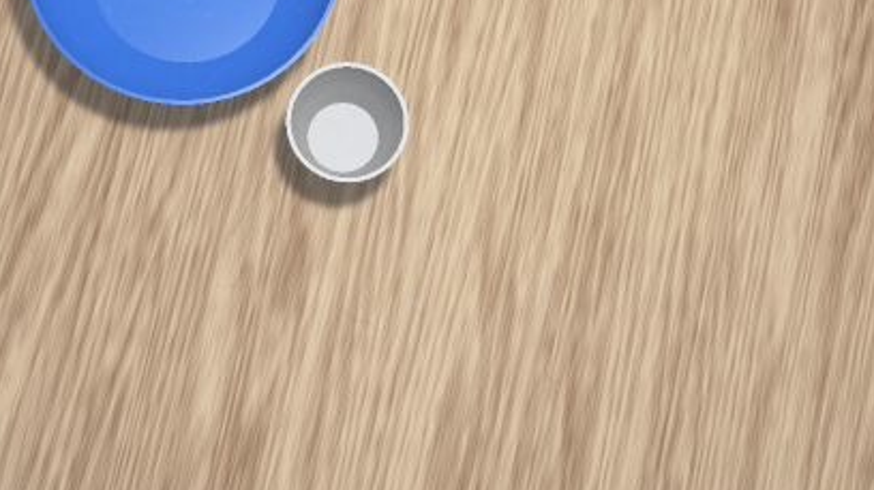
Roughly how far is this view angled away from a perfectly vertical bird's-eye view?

10°

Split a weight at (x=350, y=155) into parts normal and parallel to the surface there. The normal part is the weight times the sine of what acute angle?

89°

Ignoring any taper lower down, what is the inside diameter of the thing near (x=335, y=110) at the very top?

4cm

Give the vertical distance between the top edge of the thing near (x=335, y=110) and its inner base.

3cm

